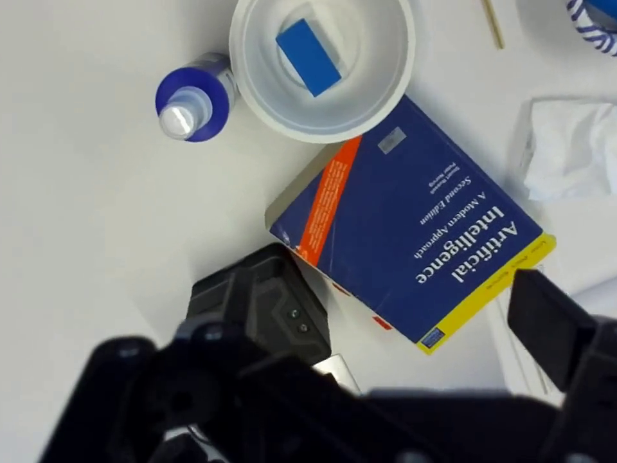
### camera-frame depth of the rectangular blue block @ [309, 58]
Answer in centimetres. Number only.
42.8

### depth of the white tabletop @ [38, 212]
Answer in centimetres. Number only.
51.6

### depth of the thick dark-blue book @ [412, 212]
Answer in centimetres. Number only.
48.2

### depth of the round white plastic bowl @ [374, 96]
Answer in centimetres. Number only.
43.6

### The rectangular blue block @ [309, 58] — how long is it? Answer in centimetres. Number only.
6.4

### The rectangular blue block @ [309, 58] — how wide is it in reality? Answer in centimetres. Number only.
3.2

